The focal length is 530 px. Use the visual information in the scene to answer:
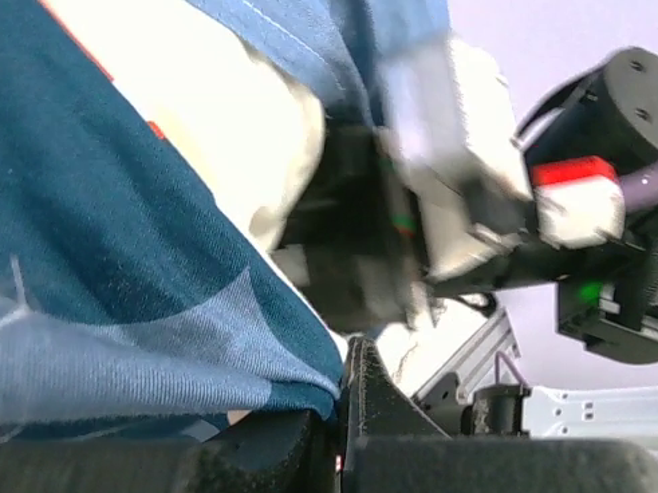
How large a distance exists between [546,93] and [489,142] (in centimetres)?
64.9

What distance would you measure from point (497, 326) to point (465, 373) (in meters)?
0.139

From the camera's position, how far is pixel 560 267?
0.252 m

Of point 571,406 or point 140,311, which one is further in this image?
point 571,406

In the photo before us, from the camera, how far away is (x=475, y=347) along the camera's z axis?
0.754m

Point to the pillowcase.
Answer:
(73, 221)

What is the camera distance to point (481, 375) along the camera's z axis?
2.457 feet

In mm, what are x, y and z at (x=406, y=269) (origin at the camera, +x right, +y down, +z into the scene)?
(28, 9, 188)

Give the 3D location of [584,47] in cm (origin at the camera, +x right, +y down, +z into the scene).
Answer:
(33.2, -25.8, 67.0)

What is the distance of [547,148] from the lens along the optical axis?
20.9 cm

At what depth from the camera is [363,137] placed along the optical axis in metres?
0.195

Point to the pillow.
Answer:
(207, 77)

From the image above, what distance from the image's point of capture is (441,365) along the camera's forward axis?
2.247 feet

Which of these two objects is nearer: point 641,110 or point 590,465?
point 590,465

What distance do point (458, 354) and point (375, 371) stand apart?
0.646 m

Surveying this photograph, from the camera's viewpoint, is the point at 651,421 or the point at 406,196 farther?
the point at 651,421

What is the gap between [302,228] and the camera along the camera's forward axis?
0.211 meters

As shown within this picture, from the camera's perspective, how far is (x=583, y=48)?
671mm

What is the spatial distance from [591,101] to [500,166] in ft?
0.251
